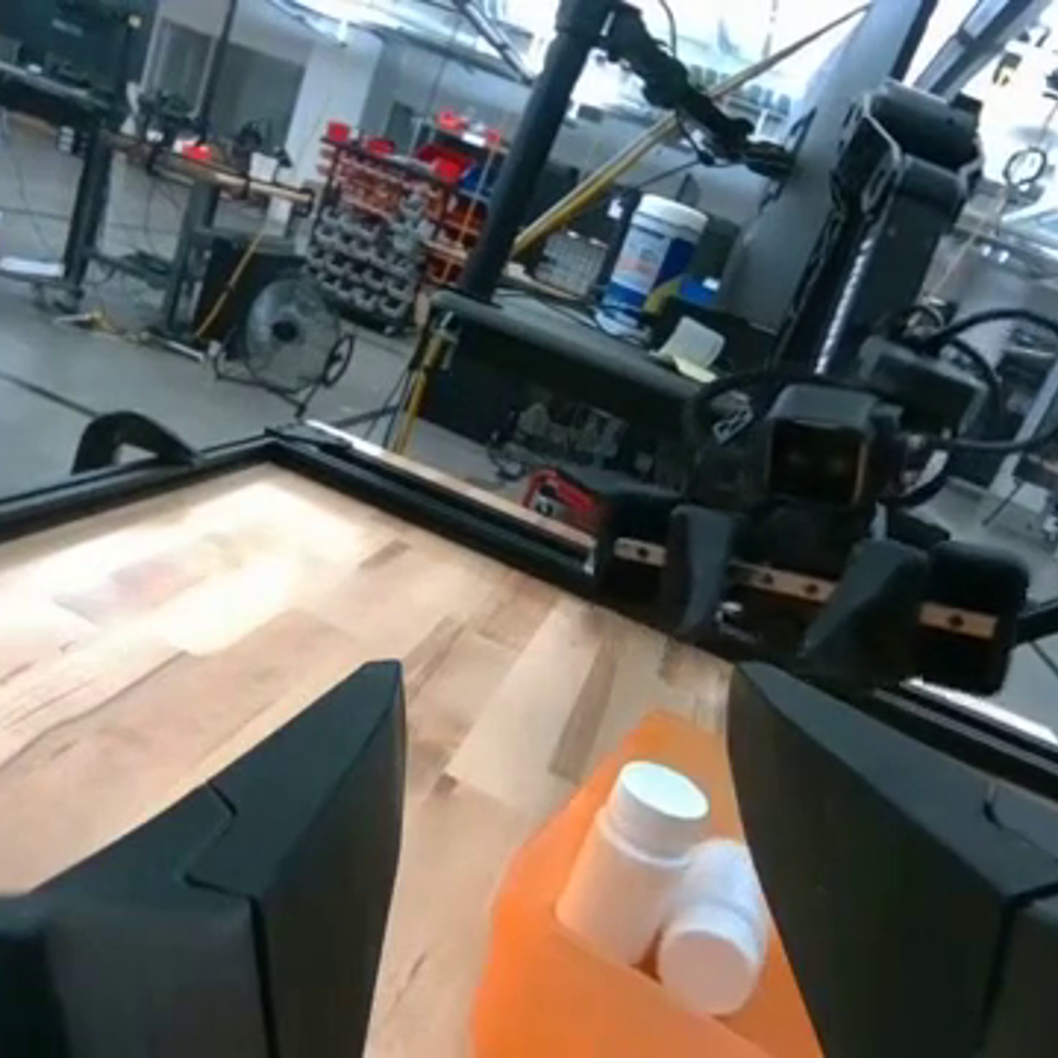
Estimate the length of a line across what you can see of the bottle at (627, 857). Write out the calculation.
True span: about 3.4 cm
Endpoints: (585, 838), (679, 881)
Span in the image = sqrt((679 - 585)^2 + (881 - 838)^2) = 103 px
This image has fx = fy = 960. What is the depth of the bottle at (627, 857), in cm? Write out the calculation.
Depth = focal length * true span / span in the image = 960 * 3.4 / 103 = 31.7 cm
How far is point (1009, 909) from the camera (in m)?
0.058
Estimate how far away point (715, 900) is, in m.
0.341
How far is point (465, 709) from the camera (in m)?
0.557
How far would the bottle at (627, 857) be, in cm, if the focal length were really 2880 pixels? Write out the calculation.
Depth = focal length * true span / span in the image = 2880 * 3.4 / 103 = 95.1 cm
